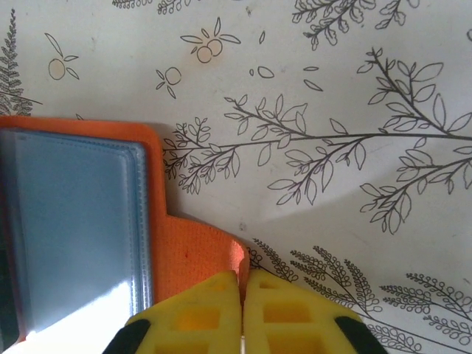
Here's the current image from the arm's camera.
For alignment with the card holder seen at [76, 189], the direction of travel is left.
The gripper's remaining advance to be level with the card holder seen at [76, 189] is 1.9 centimetres.
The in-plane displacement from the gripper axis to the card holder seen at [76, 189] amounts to 5.7 centimetres to the left and 2.5 centimetres up.
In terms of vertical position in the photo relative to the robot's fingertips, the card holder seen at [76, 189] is further up.
